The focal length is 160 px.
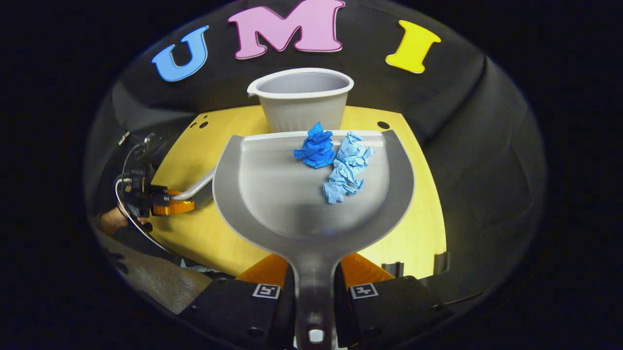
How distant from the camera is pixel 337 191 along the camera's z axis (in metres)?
0.166

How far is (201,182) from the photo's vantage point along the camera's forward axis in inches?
13.28

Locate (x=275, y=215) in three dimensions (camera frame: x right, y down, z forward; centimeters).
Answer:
(-4.1, 4.5, 16.1)

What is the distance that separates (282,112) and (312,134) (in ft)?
0.471

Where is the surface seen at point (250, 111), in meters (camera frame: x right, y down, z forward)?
(-0.284, -0.352, 0.609)

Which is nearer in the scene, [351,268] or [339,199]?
[351,268]

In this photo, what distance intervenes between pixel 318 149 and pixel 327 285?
5.84 inches

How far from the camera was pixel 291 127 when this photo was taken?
299mm

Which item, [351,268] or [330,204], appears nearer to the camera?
[351,268]

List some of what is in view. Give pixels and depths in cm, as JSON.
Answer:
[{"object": "bin", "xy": [302, 99], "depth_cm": 23.7}, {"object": "dustpan", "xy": [311, 194], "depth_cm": 17.0}]

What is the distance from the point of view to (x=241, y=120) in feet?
1.890

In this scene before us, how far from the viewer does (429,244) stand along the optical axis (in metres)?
0.279

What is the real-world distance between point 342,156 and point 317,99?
0.473ft

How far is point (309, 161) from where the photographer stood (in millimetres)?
180

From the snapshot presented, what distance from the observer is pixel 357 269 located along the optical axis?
9.1 centimetres

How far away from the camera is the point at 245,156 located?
0.616 ft

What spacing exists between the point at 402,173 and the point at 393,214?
0.172 ft
